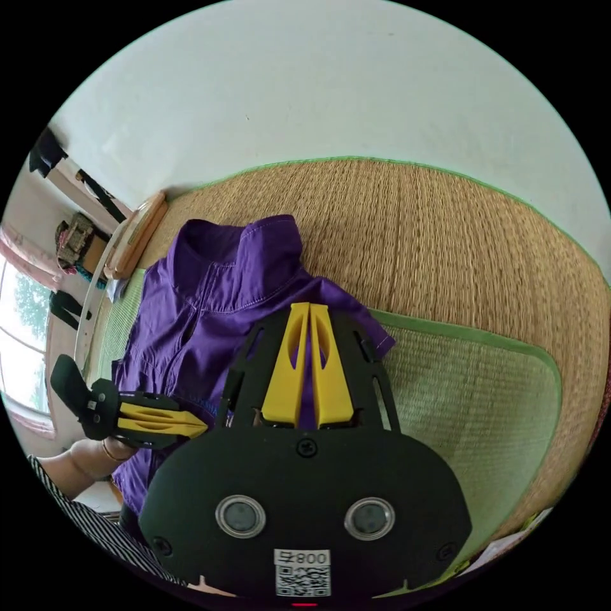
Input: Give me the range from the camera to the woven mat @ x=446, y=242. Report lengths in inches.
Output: 6.6 in
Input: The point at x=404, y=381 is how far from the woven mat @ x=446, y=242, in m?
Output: 0.170 m
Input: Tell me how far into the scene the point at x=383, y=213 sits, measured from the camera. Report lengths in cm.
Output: 20.0 cm
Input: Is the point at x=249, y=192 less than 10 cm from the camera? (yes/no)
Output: no
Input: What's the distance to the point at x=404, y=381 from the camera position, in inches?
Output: 5.8 in
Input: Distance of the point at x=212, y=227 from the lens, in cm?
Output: 28.1 cm
